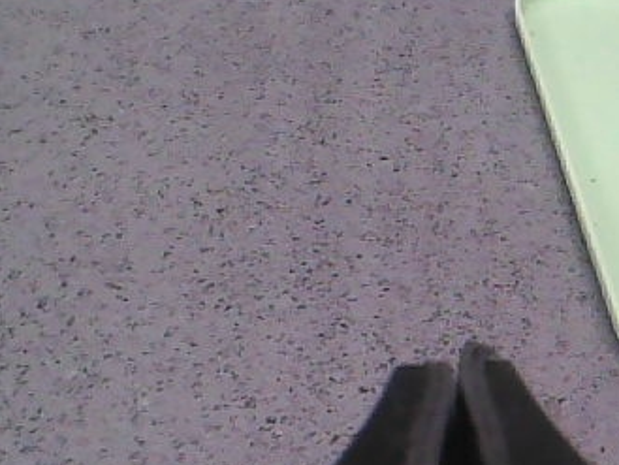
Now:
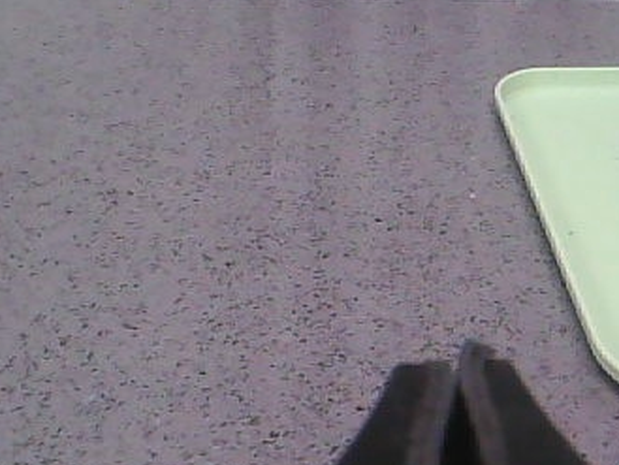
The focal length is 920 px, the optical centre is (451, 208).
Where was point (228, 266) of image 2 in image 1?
[220, 213]
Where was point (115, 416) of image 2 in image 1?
[99, 396]
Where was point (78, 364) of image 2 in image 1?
[57, 331]
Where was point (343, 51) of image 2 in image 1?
out of view
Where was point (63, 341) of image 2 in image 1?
[40, 303]
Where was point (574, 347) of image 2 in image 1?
[594, 319]
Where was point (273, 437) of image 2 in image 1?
[270, 423]
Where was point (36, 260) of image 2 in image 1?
[9, 201]
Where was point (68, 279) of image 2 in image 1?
[45, 226]
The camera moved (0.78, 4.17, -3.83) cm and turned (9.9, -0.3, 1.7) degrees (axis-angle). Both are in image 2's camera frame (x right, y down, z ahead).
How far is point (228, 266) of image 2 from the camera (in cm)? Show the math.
Same point in image 1: (220, 213)
Lens distortion: small
With the camera's turn undone = (220, 213) rotated by (-9.9, 0.3, -1.7) degrees = (224, 381)
Parallax in y = 381 - 266 = 115 px
Pixels from centre = 381 - 208 = 173 px
Depth = (focal length * move down - pixels from centre * move ahead) / parallax = (920 * 4.17 - 173 * (-3.83)) / 115 = (3836.4 - (-662.59)) / 115 = 4498.99 / 115 = 39.1 cm
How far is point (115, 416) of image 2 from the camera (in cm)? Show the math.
Same point in image 1: (99, 396)
Lens distortion: small
With the camera's turn undone = (99, 396) rotated by (-9.9, 0.3, -1.7) degrees = (94, 580)
Parallax in y = 580 - 416 = 164 px
Pixels from centre = 580 - 208 = 372 px
Depth = (focal length * move down - pixels from centre * move ahead) / parallax = (920 * 4.17 - 372 * (-3.83)) / 164 = (3836.4 - (-1424.76)) / 164 = 5261.16 / 164 = 32.1 cm
